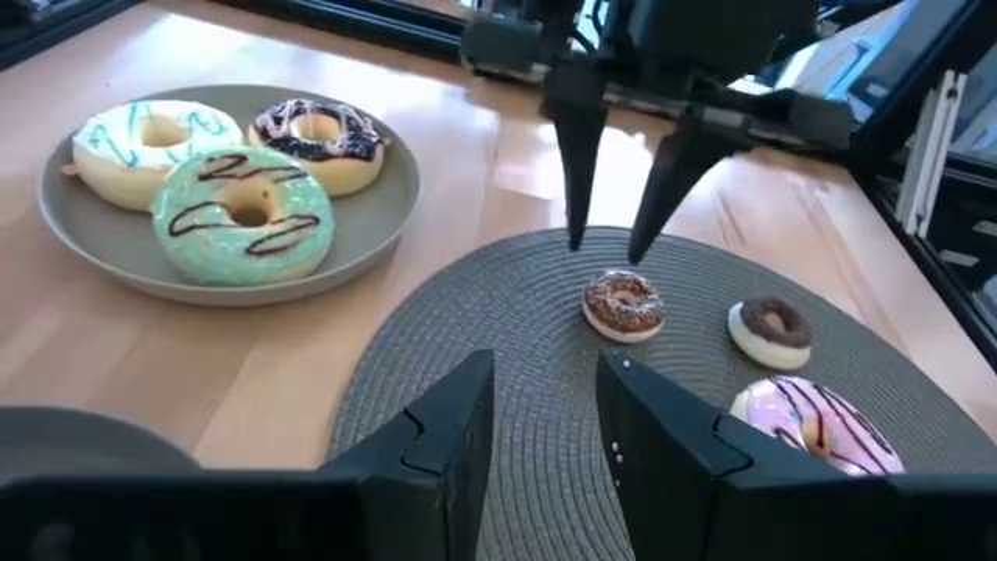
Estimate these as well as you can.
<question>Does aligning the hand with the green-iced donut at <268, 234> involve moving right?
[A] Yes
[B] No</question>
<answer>B</answer>
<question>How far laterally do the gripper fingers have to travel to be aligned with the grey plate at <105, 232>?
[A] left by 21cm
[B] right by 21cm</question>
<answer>A</answer>
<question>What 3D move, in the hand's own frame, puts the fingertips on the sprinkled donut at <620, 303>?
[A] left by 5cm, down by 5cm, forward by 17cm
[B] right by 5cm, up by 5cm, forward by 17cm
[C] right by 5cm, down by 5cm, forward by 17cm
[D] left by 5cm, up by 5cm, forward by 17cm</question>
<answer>C</answer>
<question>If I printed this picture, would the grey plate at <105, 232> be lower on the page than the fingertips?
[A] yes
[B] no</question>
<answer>B</answer>
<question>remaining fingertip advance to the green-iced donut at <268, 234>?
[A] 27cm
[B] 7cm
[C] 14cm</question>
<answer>C</answer>
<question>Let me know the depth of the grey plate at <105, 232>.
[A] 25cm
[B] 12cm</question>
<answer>A</answer>
